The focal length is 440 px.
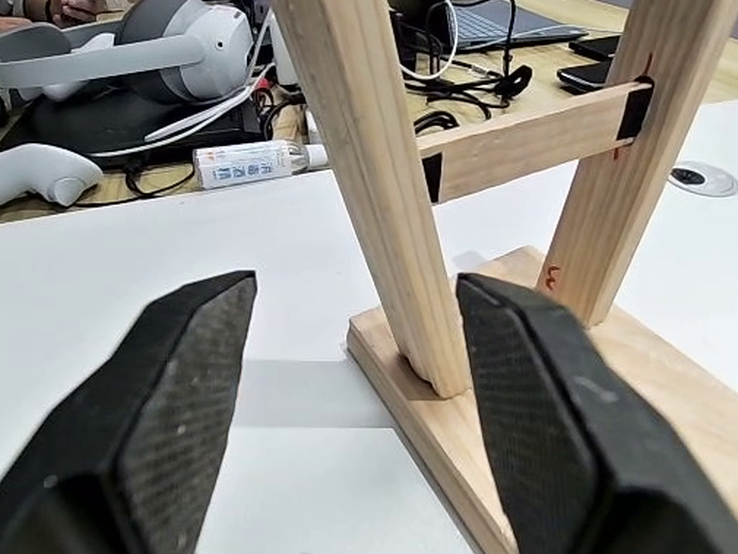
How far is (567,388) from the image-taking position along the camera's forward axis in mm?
59

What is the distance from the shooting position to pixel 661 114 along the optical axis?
192mm

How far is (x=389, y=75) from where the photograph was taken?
11.8cm

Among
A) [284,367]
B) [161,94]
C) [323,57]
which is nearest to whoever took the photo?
[323,57]

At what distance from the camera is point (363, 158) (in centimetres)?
13.0

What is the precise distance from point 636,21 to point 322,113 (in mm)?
152

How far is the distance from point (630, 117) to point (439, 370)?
0.448 ft

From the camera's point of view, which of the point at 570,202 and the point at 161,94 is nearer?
the point at 570,202

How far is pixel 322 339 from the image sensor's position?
0.870ft

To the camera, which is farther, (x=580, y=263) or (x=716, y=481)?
(x=580, y=263)

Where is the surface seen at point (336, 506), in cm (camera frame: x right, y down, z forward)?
(-1.4, 10.0, 19.5)

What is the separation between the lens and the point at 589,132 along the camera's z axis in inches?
7.36

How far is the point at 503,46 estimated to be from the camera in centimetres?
72.9

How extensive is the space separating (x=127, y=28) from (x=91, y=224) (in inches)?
8.06

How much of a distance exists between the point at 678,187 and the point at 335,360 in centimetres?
34.3

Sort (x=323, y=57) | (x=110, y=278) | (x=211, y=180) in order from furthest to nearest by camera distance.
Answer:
(x=211, y=180)
(x=110, y=278)
(x=323, y=57)

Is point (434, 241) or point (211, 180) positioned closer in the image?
point (434, 241)

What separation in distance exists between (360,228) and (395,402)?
0.328 ft

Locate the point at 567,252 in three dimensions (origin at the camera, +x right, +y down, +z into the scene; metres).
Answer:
(0.107, -0.013, 0.240)

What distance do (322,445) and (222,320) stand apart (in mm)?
153

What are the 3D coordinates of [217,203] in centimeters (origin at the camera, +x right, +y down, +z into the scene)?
(-13.1, -6.3, 37.8)

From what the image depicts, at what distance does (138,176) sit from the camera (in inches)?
16.98

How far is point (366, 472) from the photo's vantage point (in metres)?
0.206
